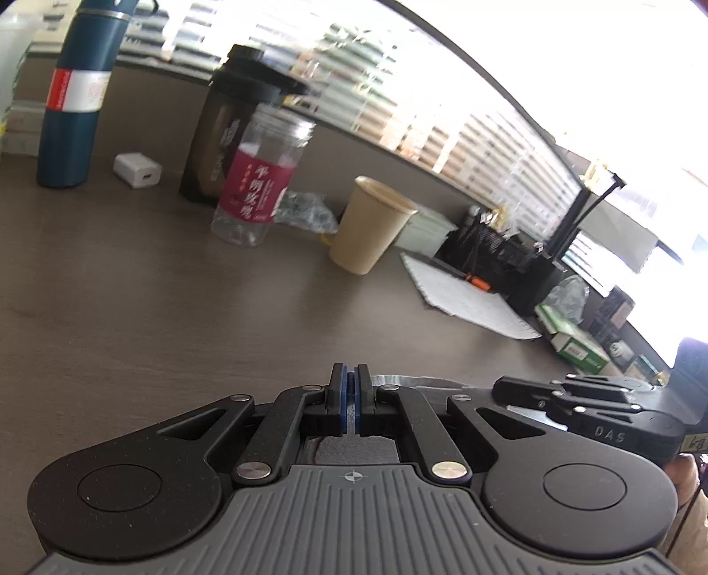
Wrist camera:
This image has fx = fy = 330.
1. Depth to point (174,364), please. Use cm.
It's roughly 17.0 cm from the lens.
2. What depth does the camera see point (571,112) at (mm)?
Maybe 3308 mm.
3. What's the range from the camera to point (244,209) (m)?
0.286 m or so.
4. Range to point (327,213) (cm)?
45.5 cm from the camera.
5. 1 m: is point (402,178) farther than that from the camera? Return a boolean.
False
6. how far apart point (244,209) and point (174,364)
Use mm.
Around 167 mm.
